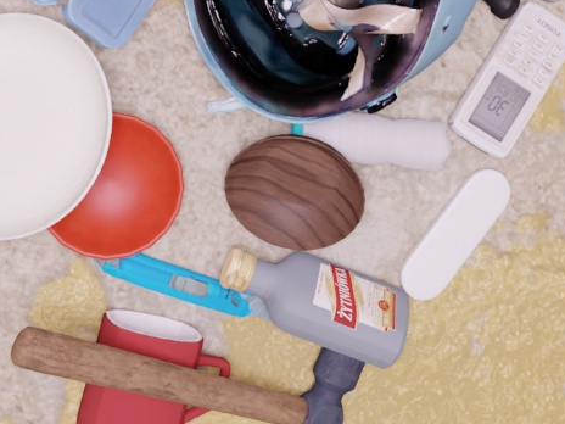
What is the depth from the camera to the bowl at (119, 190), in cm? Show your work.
Edges: (154, 125), (81, 255)
True size parallel to the image plane ≈ 12.5 cm
Size in the image = √((154 − 81)² + (255 − 125)²) = 149 px
Focal length ≈ 1120 px
Distance = focal length × true size / size in the image = 1120 × 12.5 / 149 = 94.0 cm
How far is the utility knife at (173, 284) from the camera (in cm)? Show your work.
Edges: (105, 261), (265, 315)
True size parallel to the image plane ≈ 14.5 cm
Size in the image = √((265 − 105)² + (315 − 261)²) = 169 px
Distance = focal length × true size / size in the image = 1120 × 14.5 / 169 = 96.1 cm
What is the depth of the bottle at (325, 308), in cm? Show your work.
Edges: (223, 264), (406, 337)
True size parallel to the image plane ≈ 16.8 cm
Size in the image = √((406 − 223)² + (337 − 264)²) = 197 px
Distance = focal length × true size / size in the image = 1120 × 16.8 / 197 = 95.5 cm
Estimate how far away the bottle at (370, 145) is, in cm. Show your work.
Edges: (291, 130), (450, 149)
True size parallel to the image plane ≈ 13.8 cm
Size in the image = √((450 − 291)² + (149 − 130)²) = 160 px
Distance = focal length × true size / size in the image = 1120 × 13.8 / 160 = 96.6 cm
